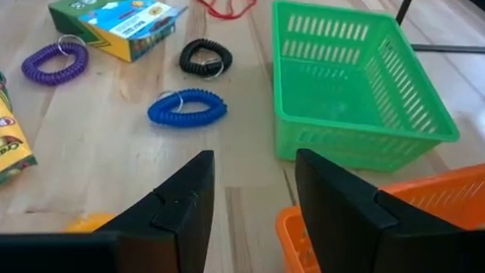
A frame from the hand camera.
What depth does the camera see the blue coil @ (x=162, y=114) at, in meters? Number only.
0.243
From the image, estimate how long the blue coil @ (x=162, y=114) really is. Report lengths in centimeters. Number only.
5.9
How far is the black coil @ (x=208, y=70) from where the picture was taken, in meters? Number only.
0.289
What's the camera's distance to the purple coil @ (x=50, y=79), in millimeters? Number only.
263
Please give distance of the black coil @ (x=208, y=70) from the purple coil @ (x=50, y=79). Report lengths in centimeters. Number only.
13.1
